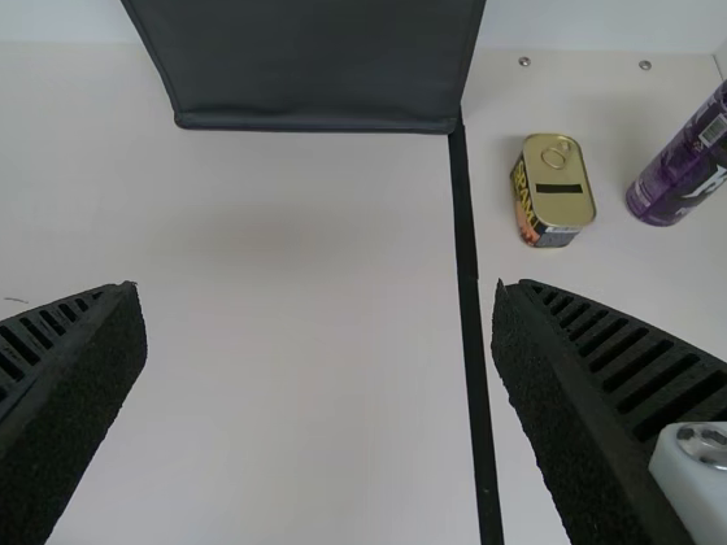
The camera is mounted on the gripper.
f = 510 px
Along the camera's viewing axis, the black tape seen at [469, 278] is 47.8 centimetres out.
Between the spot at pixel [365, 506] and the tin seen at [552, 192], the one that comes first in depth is the spot at pixel [365, 506].
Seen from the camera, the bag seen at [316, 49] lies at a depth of 45.1 centimetres.
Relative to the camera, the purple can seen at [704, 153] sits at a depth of 40.5 centimetres.
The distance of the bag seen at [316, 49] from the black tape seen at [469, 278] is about 25.0 centimetres.
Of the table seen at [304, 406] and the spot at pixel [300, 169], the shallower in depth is the table seen at [304, 406].
